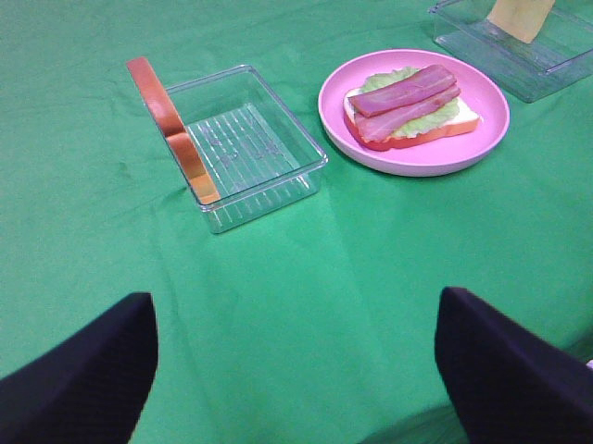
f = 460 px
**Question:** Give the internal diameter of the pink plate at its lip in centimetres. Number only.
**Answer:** 18.8

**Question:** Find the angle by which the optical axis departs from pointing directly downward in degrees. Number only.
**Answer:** 38

